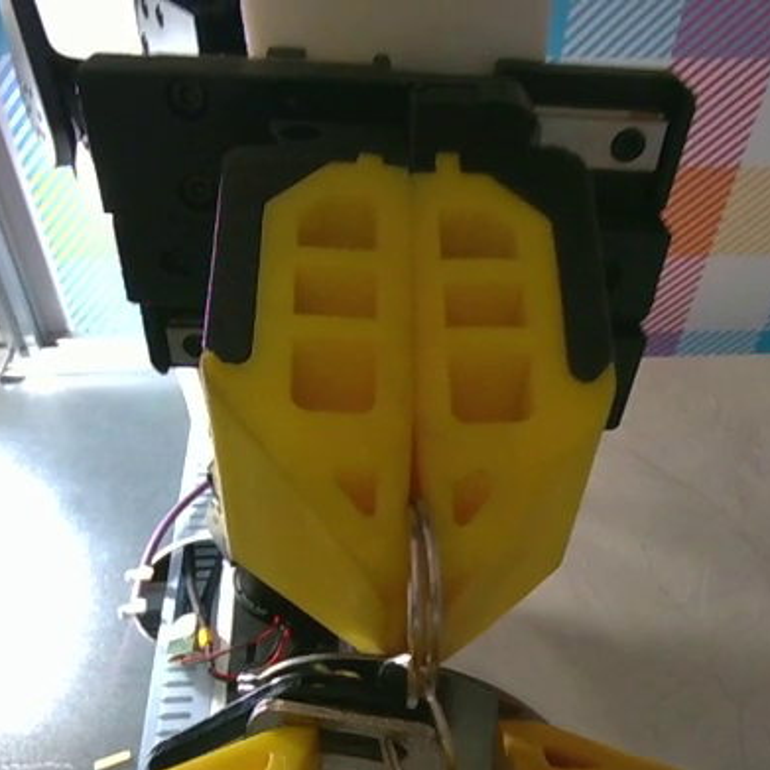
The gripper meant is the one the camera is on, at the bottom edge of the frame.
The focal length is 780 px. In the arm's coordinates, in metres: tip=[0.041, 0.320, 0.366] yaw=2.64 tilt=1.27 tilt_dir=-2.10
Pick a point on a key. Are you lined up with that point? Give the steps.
Key: pixel (325, 692)
Going straight down, the gripper lands at: (407, 767)
Error right in the image ≈ -0.011 m
Error up in the image ≈ 0.007 m
Image right, in the arm's axes = (cos(yaw), sin(yaw)) = (cos(2.64), sin(2.64)) = (-0.877, 0.481)
Image up, in the arm's axes = (-sin(yaw), cos(yaw)) = (-0.481, -0.877)
Move = error right × image right + error up × image up = -0.011 × (-0.877, 0.481) + 0.007 × (-0.481, -0.877) = (0.006, -0.011) m
New position = tip + move = (0.041, 0.320) + (0.006, -0.011) = (0.047, 0.309) m
Length of the move = √(0.006² + (-0.011)²) = 0.013 m
Lined up (within 0.02 m)? 0.013 < 0.02, so yes
